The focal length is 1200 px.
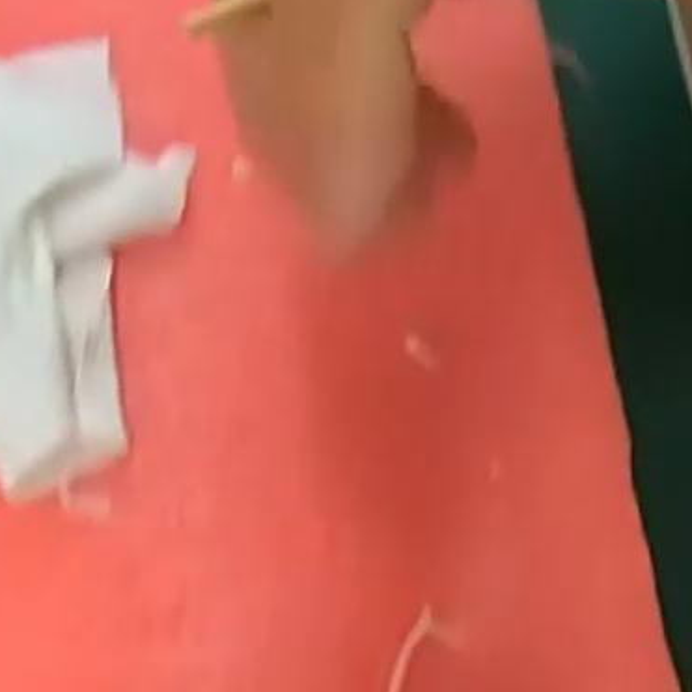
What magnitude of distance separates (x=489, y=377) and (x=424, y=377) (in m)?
0.01

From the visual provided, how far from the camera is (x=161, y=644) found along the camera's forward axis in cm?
21.1

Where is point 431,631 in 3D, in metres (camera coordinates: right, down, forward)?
(0.015, 0.049, 0.203)

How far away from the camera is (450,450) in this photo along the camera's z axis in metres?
0.22

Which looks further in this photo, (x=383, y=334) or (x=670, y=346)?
(x=670, y=346)

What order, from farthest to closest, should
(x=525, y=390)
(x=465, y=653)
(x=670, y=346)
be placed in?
(x=670, y=346) > (x=525, y=390) > (x=465, y=653)

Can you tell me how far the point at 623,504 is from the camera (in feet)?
0.71

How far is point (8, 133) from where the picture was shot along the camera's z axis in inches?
8.99

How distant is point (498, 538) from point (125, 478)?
0.07 meters

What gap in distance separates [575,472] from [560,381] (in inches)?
0.69

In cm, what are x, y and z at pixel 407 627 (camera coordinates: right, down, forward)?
(1.1, 4.9, 20.5)

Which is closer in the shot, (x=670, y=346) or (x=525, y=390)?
(x=525, y=390)

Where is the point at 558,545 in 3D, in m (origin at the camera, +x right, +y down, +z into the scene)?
(0.038, 0.036, 0.212)

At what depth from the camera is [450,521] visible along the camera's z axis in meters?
0.21

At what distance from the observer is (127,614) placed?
0.21 m

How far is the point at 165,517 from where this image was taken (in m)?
0.21

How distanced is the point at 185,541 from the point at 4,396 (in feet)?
0.13

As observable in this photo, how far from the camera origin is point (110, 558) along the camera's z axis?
0.704 feet

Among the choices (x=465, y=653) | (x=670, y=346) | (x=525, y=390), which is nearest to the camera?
(x=465, y=653)

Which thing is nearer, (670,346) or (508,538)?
(508,538)

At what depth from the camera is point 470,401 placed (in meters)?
0.22
